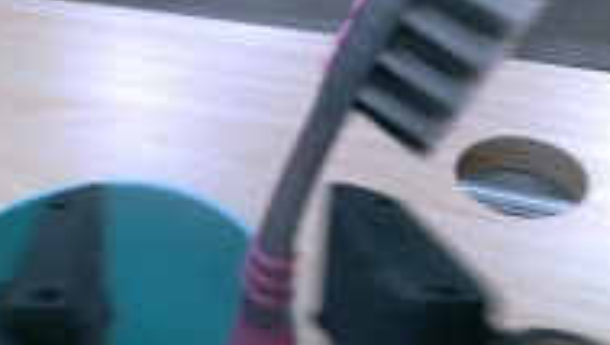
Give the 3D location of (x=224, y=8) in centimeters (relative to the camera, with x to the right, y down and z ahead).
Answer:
(-20.1, -40.3, 172.9)

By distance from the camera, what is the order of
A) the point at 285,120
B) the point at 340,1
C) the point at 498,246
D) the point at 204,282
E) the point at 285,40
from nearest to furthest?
the point at 204,282 < the point at 498,246 < the point at 285,120 < the point at 285,40 < the point at 340,1

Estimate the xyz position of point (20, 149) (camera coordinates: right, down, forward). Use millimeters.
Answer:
(-141, -12, 332)

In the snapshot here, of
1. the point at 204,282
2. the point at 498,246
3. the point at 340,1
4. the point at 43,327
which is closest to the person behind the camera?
the point at 43,327

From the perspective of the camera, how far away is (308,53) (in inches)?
15.29

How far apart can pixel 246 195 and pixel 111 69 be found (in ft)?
0.439

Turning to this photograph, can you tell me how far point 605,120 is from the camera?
13.39 inches

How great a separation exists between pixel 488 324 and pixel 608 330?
0.198 m

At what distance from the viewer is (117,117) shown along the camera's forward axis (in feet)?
1.148

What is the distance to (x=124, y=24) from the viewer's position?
0.423 metres

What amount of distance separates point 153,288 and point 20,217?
3.9 centimetres

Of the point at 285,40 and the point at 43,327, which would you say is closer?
the point at 43,327

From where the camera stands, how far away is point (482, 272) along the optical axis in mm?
272

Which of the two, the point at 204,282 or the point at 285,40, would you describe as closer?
the point at 204,282

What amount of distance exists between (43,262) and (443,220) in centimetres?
23.1

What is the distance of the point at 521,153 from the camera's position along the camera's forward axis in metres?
0.334

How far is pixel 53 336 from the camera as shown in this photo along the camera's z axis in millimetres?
70

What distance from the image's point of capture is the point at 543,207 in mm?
306

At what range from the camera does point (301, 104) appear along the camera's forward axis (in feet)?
1.159

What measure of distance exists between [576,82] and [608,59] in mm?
1213

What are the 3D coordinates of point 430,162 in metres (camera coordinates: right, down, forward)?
(0.052, -0.004, 0.319)

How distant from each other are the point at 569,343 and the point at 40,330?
55 mm
